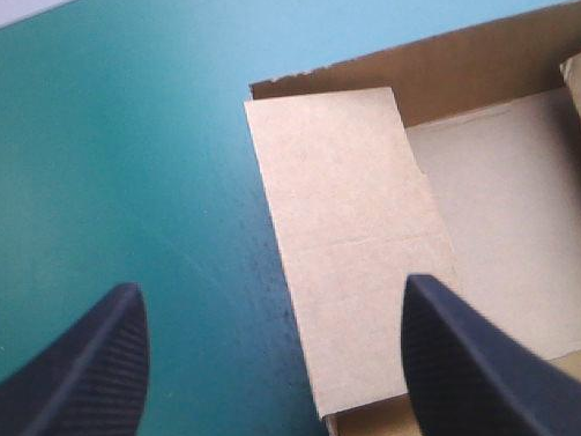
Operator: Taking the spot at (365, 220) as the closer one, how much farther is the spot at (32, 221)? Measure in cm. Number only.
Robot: 16.8
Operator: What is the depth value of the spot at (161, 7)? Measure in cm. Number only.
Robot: 48.2
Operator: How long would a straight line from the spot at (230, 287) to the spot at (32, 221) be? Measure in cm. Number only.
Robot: 17.0
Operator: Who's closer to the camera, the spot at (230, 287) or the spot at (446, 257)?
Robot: spot at (446, 257)
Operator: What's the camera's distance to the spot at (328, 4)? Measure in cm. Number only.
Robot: 46.1
